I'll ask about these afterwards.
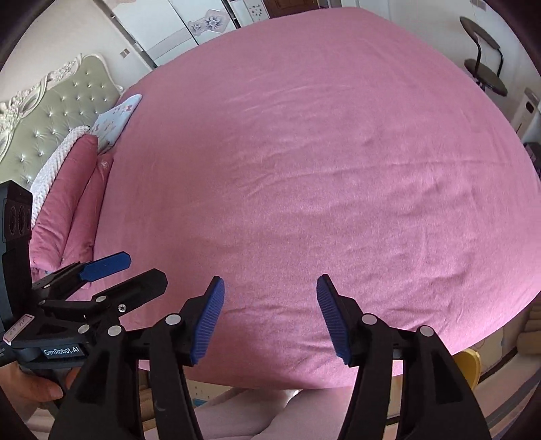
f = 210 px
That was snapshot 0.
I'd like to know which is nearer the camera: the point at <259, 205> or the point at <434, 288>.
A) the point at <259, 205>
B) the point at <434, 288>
B) the point at <434, 288>
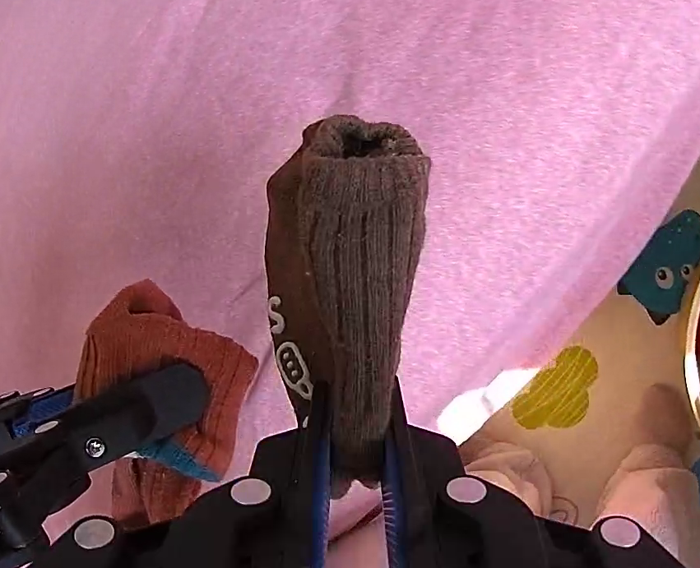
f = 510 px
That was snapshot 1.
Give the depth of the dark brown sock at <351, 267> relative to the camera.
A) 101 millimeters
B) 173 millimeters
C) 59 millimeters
A) 101 millimeters
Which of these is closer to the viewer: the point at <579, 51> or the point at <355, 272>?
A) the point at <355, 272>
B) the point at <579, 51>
A) the point at <355, 272>
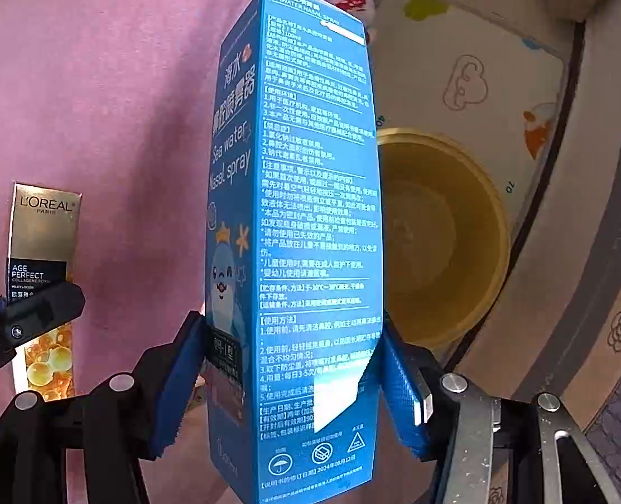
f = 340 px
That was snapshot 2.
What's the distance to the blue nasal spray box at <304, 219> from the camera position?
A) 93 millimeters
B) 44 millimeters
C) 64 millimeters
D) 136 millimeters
A) 93 millimeters
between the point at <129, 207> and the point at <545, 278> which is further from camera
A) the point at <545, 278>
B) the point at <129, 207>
A) the point at <545, 278>
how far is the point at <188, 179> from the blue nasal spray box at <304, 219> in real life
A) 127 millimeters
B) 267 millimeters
B) 267 millimeters
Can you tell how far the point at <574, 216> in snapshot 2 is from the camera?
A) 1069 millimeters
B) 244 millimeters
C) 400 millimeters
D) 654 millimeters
C) 400 millimeters
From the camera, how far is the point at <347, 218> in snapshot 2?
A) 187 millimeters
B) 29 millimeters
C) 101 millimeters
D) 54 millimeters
C) 101 millimeters
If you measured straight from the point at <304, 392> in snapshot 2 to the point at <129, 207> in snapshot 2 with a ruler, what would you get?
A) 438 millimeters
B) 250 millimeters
B) 250 millimeters
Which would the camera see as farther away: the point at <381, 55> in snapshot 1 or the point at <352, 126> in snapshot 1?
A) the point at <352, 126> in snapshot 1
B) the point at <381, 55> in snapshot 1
B) the point at <381, 55> in snapshot 1
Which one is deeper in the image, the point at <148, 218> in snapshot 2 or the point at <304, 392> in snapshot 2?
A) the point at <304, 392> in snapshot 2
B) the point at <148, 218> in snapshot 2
B) the point at <148, 218> in snapshot 2
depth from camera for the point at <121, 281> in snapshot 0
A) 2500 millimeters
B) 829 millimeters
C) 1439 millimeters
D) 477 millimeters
D) 477 millimeters
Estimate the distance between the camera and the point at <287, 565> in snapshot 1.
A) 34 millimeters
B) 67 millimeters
B) 67 millimeters
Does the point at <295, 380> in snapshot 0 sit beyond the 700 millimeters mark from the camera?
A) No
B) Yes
A) No
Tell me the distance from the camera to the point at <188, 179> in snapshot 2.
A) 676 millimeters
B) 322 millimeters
B) 322 millimeters
